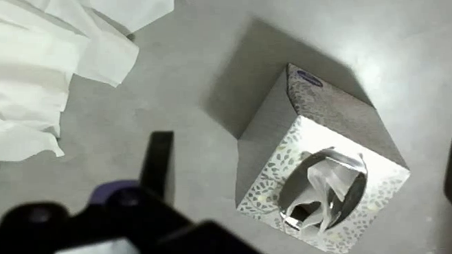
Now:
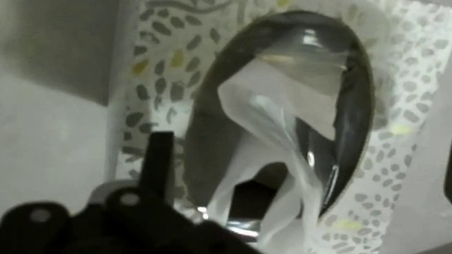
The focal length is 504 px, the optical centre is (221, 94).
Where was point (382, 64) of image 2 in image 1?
[372, 180]
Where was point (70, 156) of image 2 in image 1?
[206, 155]
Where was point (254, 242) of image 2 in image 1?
[295, 231]
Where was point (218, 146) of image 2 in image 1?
[297, 186]
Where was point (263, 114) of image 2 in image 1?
[320, 181]
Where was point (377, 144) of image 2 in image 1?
[360, 209]
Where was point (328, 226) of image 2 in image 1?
[327, 235]
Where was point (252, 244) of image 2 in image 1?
[296, 228]
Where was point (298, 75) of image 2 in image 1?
[338, 173]
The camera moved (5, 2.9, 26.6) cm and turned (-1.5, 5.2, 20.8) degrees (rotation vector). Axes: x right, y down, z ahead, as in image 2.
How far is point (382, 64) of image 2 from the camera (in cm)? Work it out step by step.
Match in image 1: (372, 180)
Lens distortion: small
Corrected for the turn = (372, 180) rotated by (1.5, -5.2, -20.8) degrees = (342, 115)
Shift in y = 115 - 64 = 51 px
Pixels from centre = 115 - 94 = 21 px
Depth = (focal length * move down - pixels from centre * move ahead) / shift = (504 * 2.9 - 21 * 26.6) / 51 = (1461.6 - 558.6) / 51 = 903 / 51 = 17.7 cm
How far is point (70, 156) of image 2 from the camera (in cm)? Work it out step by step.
Match in image 1: (206, 155)
Lens distortion: small
Corrected for the turn = (206, 155) rotated by (1.5, -5.2, -20.8) degrees = (181, 152)
Shift in x = 181 - 70 = 111 px
Pixels from centre = 181 - 221 = -40 px
Depth = (focal length * move right - pixels from centre * move ahead) / shift = (504 * 5 - (-40) * 26.6) / 111 = (2520 - (-1064)) / 111 = 3584 / 111 = 32.3 cm
